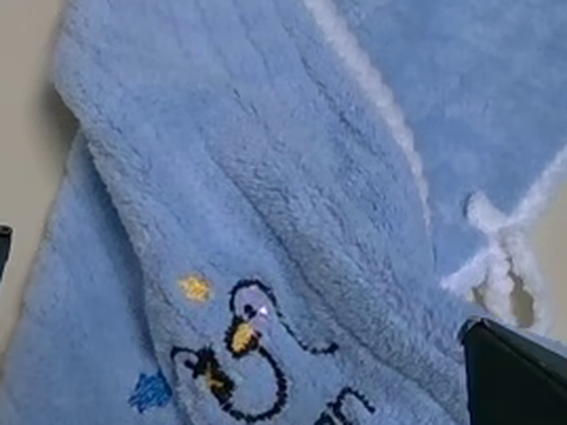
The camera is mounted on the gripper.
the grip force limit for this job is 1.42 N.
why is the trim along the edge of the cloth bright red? the trim isn't red, it's white.
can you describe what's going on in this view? a fluffy blue cloth with white trim is lying folded over itself on a pale surface. it has a cartoon bird stitched on it along with small yellow and blue shapes. dark gripper parts poke in at the edges of the view.
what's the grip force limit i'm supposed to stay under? 1.42 N
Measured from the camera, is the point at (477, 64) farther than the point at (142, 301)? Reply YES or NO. YES
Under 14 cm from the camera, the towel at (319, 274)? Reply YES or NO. NO
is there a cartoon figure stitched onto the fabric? yes, there is
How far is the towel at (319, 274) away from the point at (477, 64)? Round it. about 10 cm
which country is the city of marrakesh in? morocco
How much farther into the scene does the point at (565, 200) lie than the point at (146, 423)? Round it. about 7 cm
